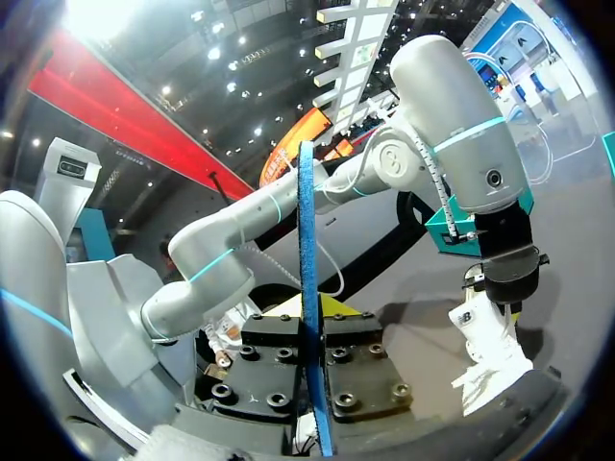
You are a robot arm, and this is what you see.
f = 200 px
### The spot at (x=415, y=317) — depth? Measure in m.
0.50 meters.

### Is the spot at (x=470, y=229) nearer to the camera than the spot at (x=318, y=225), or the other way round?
The spot at (x=470, y=229).

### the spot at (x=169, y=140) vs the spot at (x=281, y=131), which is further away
The spot at (x=281, y=131).

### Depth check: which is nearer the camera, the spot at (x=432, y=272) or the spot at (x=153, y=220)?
The spot at (x=432, y=272).

